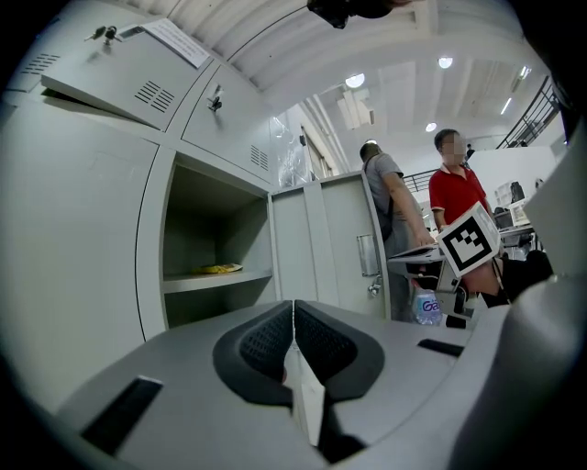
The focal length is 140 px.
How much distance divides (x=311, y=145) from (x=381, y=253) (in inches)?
188.50

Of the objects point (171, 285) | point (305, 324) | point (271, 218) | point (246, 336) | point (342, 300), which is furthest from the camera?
point (271, 218)

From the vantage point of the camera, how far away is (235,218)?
1.711ft

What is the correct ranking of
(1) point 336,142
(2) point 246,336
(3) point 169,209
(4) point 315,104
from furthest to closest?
1. (1) point 336,142
2. (4) point 315,104
3. (3) point 169,209
4. (2) point 246,336

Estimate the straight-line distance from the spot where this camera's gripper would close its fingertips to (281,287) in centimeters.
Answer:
24.1

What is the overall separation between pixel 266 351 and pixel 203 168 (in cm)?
30.0

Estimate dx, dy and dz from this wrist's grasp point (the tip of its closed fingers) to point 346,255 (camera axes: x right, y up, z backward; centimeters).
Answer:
(11.4, 0.2, -19.5)

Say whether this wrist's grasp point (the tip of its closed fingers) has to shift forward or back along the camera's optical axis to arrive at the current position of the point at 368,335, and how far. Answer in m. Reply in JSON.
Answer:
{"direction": "back", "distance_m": 0.055}

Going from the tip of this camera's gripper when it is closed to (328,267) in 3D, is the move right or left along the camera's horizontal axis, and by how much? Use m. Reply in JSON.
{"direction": "right", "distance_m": 0.074}

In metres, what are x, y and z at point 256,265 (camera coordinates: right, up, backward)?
(-0.120, -0.107, -0.439)

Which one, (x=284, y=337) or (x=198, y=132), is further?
(x=198, y=132)

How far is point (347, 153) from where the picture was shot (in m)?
5.404

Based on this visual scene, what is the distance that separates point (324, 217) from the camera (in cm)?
33.0

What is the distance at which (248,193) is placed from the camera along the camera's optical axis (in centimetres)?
35.7

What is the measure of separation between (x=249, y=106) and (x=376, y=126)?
609.2 centimetres

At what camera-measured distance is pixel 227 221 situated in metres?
0.555

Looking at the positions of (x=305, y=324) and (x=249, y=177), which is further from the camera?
(x=249, y=177)

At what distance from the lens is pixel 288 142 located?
29.10 inches

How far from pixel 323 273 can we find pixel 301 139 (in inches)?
104.33

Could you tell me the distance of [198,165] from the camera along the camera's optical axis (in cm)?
21.9

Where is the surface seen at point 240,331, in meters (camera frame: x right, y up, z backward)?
(-0.027, -0.052, -0.061)

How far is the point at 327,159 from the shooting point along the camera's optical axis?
5331mm

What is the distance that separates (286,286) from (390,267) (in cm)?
23.7

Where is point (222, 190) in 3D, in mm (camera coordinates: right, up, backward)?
(-182, 110, -327)

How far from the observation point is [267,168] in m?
0.391

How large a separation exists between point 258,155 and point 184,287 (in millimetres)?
369

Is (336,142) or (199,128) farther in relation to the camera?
(336,142)
